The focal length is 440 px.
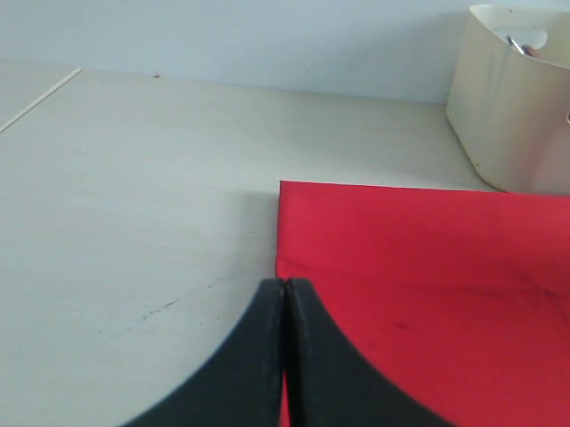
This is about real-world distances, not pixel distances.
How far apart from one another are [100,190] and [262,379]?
401 millimetres

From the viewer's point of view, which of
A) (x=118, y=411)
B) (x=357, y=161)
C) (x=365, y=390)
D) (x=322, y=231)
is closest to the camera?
(x=365, y=390)

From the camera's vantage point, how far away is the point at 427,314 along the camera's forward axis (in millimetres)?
317

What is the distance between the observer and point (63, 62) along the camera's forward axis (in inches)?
26.66

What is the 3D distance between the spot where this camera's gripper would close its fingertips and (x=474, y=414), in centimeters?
20.2

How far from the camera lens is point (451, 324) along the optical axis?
311 mm

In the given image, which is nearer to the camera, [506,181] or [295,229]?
[295,229]

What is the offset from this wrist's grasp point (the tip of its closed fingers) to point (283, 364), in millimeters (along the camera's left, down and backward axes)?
(2, 7, 19)

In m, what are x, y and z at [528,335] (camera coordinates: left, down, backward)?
(-0.169, 0.098, -0.305)

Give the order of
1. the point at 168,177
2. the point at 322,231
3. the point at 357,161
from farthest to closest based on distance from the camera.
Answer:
the point at 357,161 > the point at 168,177 > the point at 322,231

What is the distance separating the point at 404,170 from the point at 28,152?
0.417 metres

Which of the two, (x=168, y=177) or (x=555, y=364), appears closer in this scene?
(x=555, y=364)

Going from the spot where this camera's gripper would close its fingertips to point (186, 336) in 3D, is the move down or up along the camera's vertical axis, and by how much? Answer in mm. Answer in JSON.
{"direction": "down", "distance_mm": 66}

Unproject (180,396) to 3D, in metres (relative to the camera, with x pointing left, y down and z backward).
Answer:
(0.015, 0.030, -0.065)

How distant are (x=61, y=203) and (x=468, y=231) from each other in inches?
14.45

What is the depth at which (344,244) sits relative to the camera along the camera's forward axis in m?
0.362

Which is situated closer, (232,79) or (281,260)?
(281,260)

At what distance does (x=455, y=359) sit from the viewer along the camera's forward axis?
0.287 metres

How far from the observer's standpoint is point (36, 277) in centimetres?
33.7

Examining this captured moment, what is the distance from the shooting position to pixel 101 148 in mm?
495

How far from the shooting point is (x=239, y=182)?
456 millimetres

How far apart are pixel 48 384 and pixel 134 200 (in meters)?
0.188

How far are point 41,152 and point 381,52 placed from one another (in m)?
0.458

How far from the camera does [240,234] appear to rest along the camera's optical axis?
15.32 inches

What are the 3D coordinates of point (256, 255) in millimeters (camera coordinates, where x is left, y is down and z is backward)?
(23, 52, -368)

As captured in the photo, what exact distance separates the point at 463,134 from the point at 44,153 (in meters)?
0.482

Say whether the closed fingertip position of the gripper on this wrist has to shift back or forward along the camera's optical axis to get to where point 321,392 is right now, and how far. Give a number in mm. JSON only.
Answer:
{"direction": "back", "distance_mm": 53}
